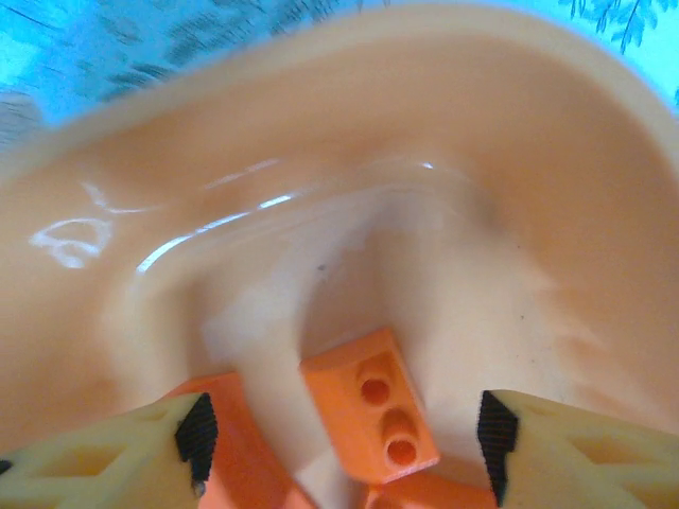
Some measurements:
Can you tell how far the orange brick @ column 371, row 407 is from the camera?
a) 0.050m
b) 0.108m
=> b
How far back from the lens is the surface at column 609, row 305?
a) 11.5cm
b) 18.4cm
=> a
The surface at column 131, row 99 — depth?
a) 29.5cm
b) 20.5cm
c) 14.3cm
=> c
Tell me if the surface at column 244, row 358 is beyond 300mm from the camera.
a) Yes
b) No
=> b
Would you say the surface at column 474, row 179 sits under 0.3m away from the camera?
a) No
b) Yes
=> b
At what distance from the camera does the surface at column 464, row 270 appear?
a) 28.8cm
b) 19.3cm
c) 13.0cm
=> c
